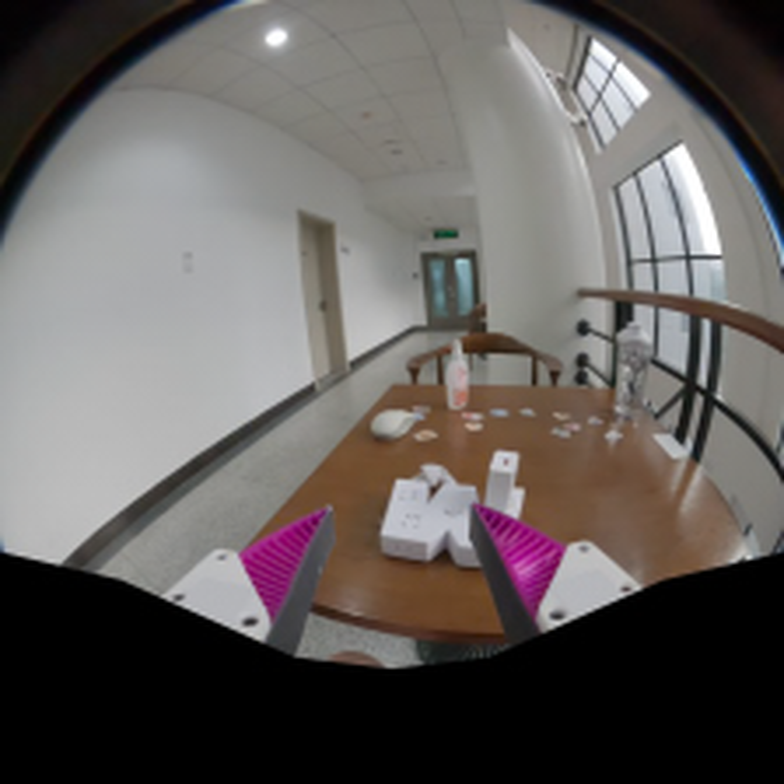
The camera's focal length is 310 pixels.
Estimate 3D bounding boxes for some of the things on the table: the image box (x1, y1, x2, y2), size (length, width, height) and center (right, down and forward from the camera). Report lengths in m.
1. white box: [382, 480, 448, 560]; [0.098, 0.064, 0.034]; [0.029, 0.148, 0.321] m

